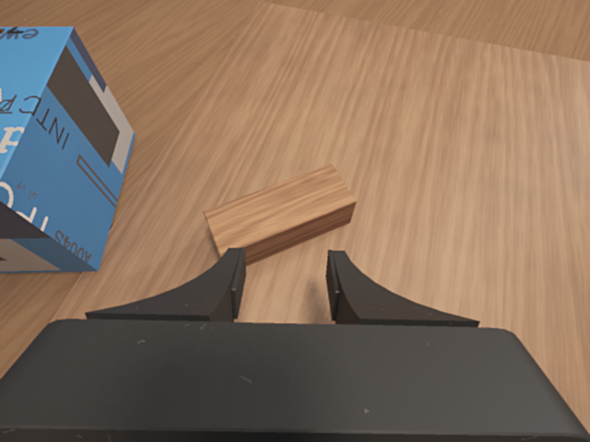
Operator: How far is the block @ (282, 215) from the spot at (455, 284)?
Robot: 4.0 inches.
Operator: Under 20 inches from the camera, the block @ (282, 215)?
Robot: Yes.
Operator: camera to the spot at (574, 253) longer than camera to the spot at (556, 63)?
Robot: No.
